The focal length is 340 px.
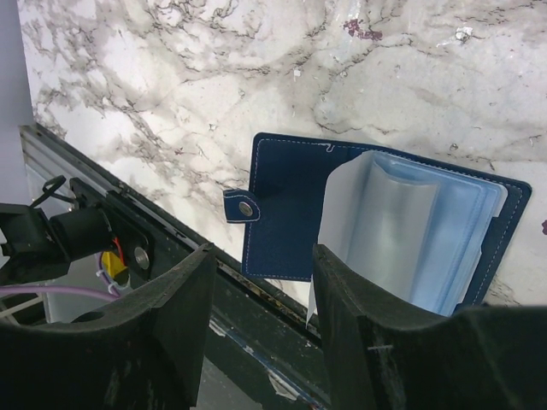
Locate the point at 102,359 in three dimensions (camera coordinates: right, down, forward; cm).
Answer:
(-2.8, 2.5, 5.4)

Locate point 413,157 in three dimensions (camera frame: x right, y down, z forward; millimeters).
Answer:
(80, -29, 195)

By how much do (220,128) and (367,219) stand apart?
152mm

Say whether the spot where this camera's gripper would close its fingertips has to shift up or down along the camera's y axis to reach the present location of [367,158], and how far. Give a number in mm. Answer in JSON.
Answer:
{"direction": "up", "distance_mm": 48}

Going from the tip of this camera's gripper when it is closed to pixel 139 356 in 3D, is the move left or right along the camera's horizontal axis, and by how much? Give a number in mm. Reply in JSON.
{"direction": "left", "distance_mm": 22}

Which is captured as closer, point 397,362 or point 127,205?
point 397,362

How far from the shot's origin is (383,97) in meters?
0.197

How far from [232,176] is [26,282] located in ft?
0.914

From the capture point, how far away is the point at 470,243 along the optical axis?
0.180 m

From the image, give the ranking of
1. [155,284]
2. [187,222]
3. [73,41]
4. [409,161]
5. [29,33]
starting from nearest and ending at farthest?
1. [155,284]
2. [409,161]
3. [187,222]
4. [73,41]
5. [29,33]

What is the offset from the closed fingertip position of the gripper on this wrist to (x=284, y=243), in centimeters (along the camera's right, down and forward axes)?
(1.1, 0.4, 7.4)

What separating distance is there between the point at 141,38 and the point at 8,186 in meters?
0.479

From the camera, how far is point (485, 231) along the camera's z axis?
175mm

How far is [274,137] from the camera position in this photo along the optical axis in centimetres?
19.8

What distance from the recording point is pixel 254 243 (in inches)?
8.83

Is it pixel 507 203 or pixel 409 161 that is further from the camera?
pixel 409 161

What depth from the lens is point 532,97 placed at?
0.156m

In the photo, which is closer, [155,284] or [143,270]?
[155,284]

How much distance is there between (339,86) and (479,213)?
0.111 metres

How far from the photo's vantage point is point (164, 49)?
0.990 ft

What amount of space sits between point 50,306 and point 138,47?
27.78 inches

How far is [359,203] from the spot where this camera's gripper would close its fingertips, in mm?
82

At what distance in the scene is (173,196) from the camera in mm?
355

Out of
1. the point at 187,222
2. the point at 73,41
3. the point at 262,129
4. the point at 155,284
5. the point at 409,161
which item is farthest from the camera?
the point at 73,41

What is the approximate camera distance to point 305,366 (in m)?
0.303

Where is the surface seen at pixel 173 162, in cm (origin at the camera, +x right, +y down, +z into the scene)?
(-10.5, -4.5, 34.0)
